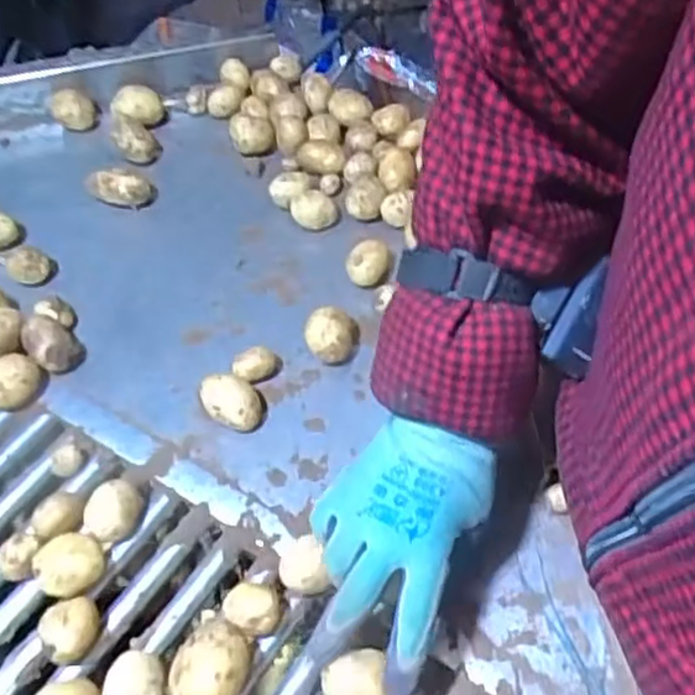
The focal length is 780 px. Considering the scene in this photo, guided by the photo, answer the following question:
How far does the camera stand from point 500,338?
0.418 metres

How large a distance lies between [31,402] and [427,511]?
333 millimetres

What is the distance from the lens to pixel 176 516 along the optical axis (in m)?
0.557

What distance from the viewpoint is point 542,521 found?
1.762ft

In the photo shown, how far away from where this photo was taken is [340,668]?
45.8cm

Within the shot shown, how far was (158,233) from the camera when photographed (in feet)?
2.378

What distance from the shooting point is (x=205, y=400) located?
0.586 metres

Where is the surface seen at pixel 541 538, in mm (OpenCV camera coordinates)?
(134, 132, 533)

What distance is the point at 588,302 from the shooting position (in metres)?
0.428

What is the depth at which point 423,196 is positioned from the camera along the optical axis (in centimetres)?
42.3

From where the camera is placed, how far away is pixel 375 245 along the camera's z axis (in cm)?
65.6

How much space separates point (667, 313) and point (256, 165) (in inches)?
21.69

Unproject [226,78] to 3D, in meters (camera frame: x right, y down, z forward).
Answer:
(-0.117, -0.265, 0.775)

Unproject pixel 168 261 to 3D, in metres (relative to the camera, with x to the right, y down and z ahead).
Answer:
(-0.158, -0.077, 0.708)

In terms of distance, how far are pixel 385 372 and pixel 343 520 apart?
9.2 cm

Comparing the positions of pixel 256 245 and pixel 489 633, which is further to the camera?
pixel 256 245

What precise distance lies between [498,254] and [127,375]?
0.346 metres

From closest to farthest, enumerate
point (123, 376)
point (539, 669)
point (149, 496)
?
1. point (539, 669)
2. point (149, 496)
3. point (123, 376)

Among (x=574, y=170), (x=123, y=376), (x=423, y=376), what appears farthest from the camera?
(x=123, y=376)

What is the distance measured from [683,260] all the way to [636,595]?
179 millimetres

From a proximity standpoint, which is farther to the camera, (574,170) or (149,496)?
(149,496)

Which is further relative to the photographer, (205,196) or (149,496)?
(205,196)

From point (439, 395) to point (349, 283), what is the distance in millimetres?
260
